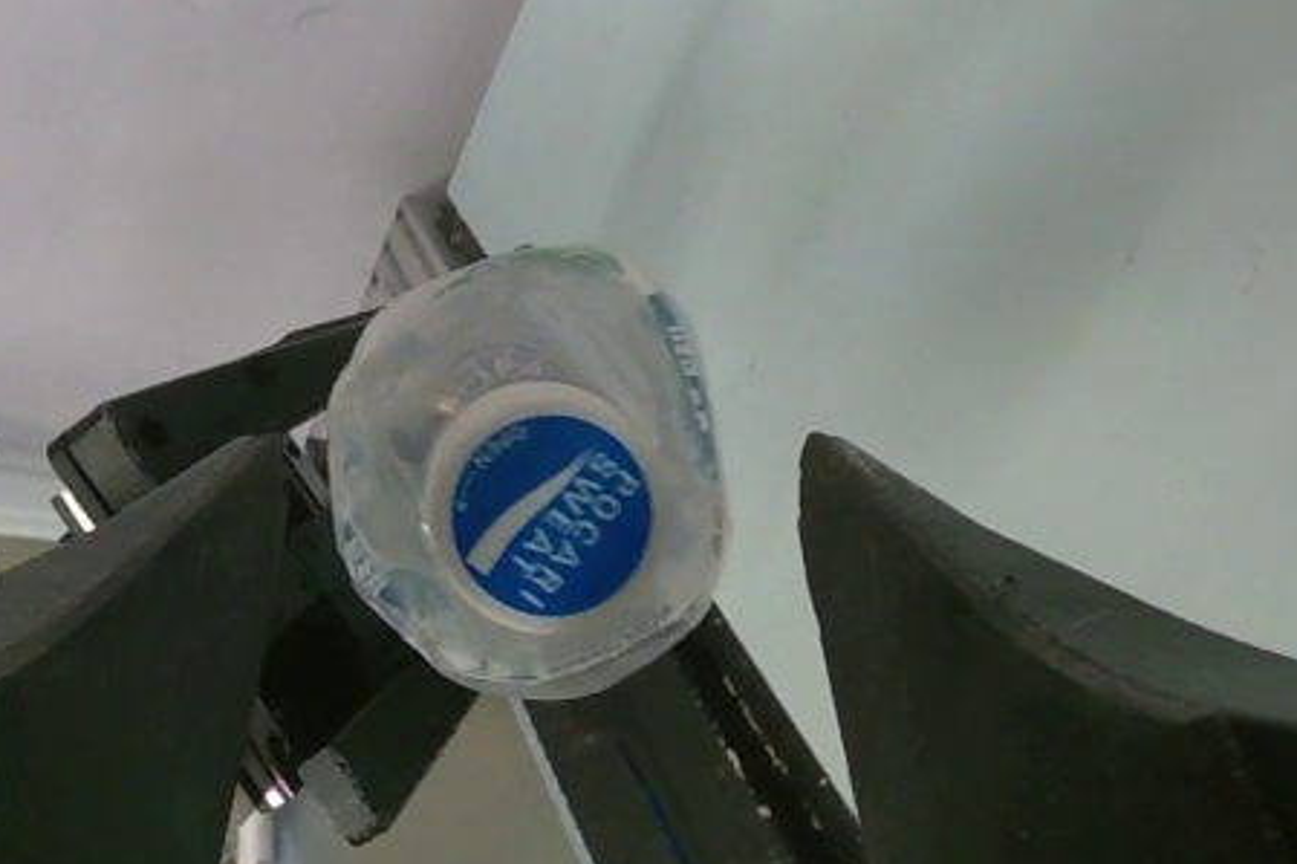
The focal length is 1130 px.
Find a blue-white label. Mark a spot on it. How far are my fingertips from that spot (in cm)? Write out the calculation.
Where the fingertips would meet: at (540, 453), depth ≈ 14.9 cm
Blue-white label: at (553, 504), depth ≈ 15.1 cm
Ahead = object depth - fingertip depth = 15.1 - 14.9 = 0.2 cm
Right of the fingertips ≈ 0.2 cm
Down from the fingertips ≈ 0.7 cm
Total distance = √(ahead² + right² + down²) = √(0.2² + 0.2² + 0.7²) = 0.8 cm
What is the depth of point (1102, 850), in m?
0.069
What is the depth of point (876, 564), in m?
0.116
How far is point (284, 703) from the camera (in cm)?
24.0
